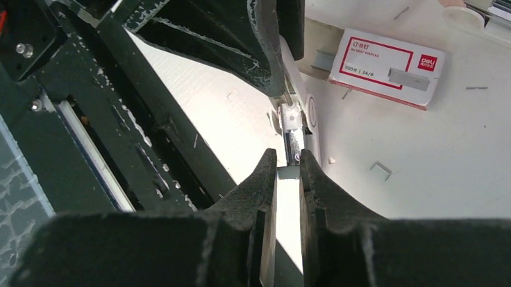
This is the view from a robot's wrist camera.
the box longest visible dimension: 6.6 cm.
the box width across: 3.9 cm.
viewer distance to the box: 19.5 cm.
